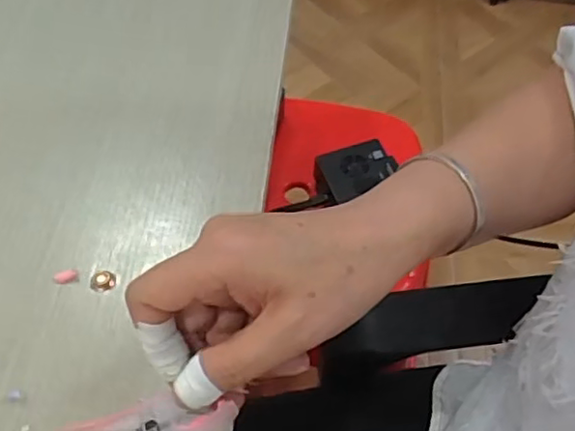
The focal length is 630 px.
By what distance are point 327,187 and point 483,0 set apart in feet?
4.29

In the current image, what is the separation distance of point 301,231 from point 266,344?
0.05 metres

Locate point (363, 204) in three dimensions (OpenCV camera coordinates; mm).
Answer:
(35, -5, 288)

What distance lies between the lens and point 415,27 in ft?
5.44

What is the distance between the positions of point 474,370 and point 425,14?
1392 mm

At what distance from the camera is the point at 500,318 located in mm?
432

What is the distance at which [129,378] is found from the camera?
293mm

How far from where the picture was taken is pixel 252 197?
353 mm

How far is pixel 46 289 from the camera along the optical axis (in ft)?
1.05

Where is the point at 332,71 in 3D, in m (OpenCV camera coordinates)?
(0.113, -0.357, 1.549)

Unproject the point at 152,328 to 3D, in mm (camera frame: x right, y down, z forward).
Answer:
(-54, 45, 254)

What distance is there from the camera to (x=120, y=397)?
288mm

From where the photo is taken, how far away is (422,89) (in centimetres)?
148.6

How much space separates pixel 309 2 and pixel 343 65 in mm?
261

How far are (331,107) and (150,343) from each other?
58.0cm

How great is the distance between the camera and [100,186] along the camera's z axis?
1.199 ft

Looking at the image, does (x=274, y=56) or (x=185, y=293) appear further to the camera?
(x=274, y=56)

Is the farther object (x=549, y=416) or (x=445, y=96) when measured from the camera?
(x=445, y=96)

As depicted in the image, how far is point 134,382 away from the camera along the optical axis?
0.29m

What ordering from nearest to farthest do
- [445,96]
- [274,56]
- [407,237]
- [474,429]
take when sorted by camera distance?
[407,237], [474,429], [274,56], [445,96]

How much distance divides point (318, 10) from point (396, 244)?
1.53 metres

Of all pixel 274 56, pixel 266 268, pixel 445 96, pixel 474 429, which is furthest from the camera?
pixel 445 96
